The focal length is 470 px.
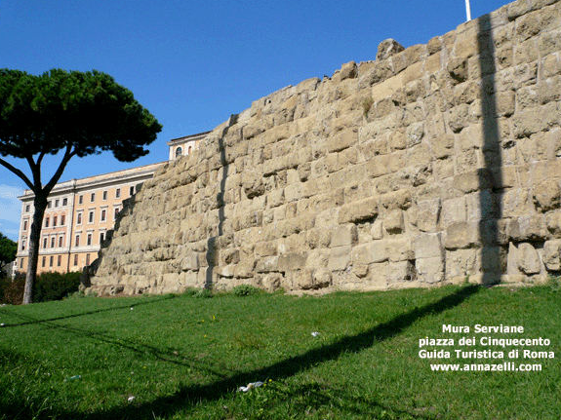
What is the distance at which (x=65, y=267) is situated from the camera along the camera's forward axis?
208 feet

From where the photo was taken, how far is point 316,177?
8.91 m

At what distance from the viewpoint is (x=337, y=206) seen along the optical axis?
8.37m

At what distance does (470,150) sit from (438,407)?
4482 mm

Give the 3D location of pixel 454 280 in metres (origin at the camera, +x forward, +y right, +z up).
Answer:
(6.38, 2.35, -0.95)

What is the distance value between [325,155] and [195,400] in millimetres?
6121

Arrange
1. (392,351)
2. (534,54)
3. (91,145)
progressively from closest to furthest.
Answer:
(392,351) → (534,54) → (91,145)

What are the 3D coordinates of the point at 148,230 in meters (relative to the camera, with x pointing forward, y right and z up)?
(14.62, -4.09, -0.63)

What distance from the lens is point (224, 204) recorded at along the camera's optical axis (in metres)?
11.3

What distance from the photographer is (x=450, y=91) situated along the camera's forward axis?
6956 millimetres

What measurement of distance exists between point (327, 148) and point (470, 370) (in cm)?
580

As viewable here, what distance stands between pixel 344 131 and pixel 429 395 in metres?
5.99

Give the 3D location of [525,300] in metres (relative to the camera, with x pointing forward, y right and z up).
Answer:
(5.01, 2.60, -0.96)

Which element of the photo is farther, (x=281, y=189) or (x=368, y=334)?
(x=281, y=189)

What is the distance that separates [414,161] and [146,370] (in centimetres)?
493

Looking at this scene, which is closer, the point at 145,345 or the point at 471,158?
the point at 145,345

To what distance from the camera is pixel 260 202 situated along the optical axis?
10124 mm

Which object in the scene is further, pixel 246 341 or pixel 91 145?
pixel 91 145

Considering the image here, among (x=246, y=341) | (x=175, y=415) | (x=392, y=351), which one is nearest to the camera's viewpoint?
(x=175, y=415)

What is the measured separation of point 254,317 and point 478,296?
2.93 m

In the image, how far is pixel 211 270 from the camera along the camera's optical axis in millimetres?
11055

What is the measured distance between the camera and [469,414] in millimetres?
2824

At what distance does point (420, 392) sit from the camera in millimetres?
3202
